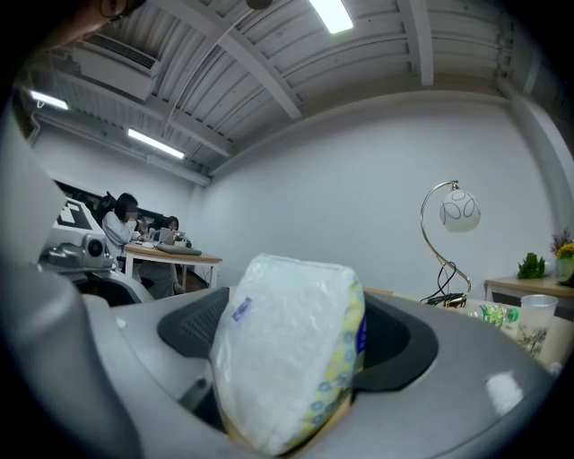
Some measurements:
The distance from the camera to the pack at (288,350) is 0.05 m.
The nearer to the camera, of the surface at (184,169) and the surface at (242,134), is the surface at (242,134).
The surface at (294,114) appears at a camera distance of 1.60 m.
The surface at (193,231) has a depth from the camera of 3.04 m.
